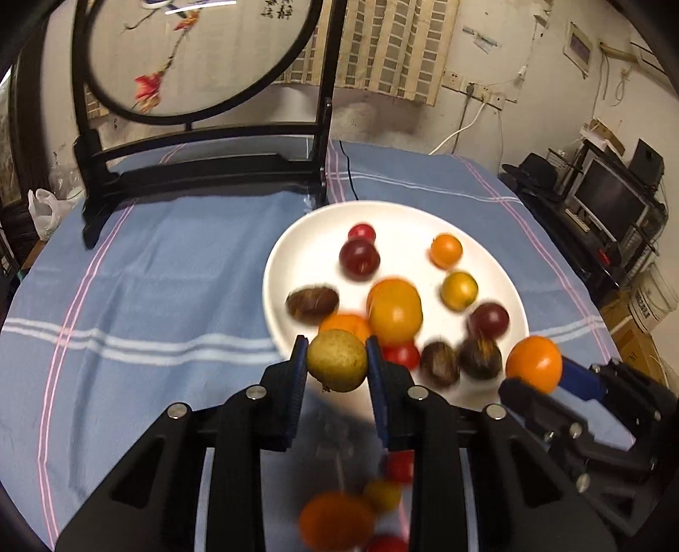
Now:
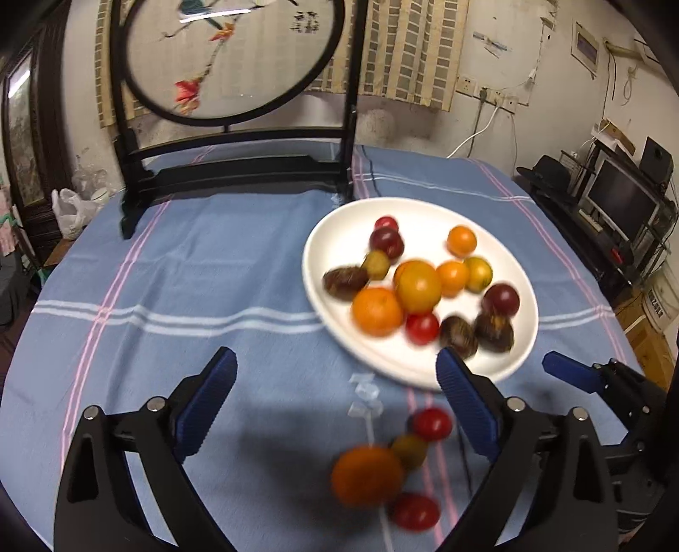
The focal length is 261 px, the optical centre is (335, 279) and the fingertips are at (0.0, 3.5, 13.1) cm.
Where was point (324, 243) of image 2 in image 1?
[290, 256]
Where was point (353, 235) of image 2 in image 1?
[323, 245]
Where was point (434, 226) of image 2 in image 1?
[416, 233]
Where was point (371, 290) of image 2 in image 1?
[341, 316]
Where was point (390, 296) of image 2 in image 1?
[362, 324]
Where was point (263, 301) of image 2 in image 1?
[222, 326]
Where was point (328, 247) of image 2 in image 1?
[294, 260]
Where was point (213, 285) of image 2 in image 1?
[171, 305]
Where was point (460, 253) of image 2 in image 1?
[443, 264]
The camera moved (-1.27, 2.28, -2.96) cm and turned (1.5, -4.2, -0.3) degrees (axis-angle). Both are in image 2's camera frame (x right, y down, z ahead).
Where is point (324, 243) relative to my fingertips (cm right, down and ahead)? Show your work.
In image 1: (290, 256)
Lens distortion: small
Corrected for the turn = (290, 256) rotated by (-1.5, 4.2, 0.3) degrees = (310, 263)
Disparity in y = 263 - 243 = 20 px
Pixels from centre = 263 - 279 = -16 px
Depth = (focal length · move down - pixels from centre · move ahead) / disparity = (261 · 2.28 - (-16) · (-2.96)) / 20 = (595.08 - 47.36) / 20 = 547.72 / 20 = 27.4 cm
Right of the camera = (x - centre x) · depth / focal length = (324 - 335) · 27.4 / 261 = -1.2 cm
Down from the camera = (y - centre y) · depth / focal length = (243 - 279) · 27.4 / 261 = -3.8 cm
Offset = (right, down, depth) - fingertips = (-1.2, -3.8, 27.4) - (0.0, 3.5, 13.1) = (-1.2, -7.3, 14.3) cm
Between the fingers? no
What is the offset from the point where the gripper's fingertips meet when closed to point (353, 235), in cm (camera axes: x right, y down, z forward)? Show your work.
In image 1: (323, 245)
Lens distortion: small
Corrected for the turn = (323, 245) rotated by (-1.5, 4.2, 0.3) degrees = (342, 252)
Disparity in y = 252 - 235 = 17 px
Pixels from centre = 252 - 279 = -27 px
Depth = (focal length · move down - pixels from centre · move ahead) / disparity = (261 · 2.28 - (-27) · (-2.96)) / 17 = (595.08 - 79.92) / 17 = 515.16 / 17 = 30.3 cm
Right of the camera = (x - centre x) · depth / focal length = (353 - 335) · 30.3 / 261 = 2.1 cm
Down from the camera = (y - centre y) · depth / focal length = (235 - 279) · 30.3 / 261 = -5.1 cm
Offset = (right, down, depth) - fingertips = (2.1, -5.1, 30.3) - (0.0, 3.5, 13.1) = (2.1, -8.6, 17.2) cm
Between the fingers? no
